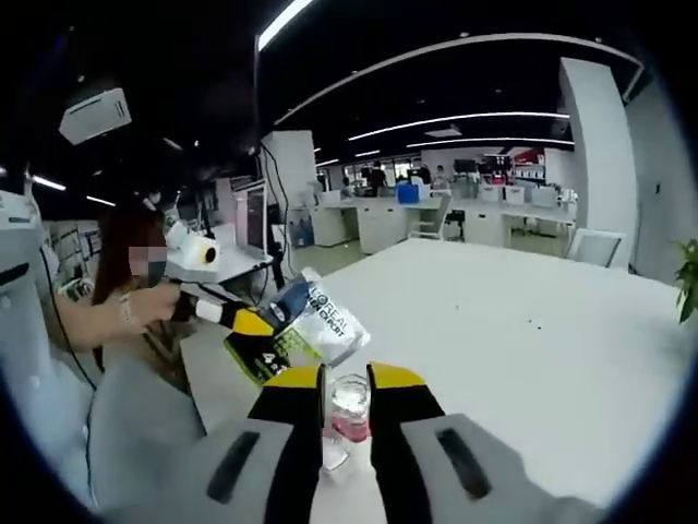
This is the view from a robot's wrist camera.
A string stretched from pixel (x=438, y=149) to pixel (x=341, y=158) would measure 7.7 feet.
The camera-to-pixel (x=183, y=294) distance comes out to 0.8 feet.
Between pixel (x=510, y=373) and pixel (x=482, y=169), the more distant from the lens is pixel (x=482, y=169).
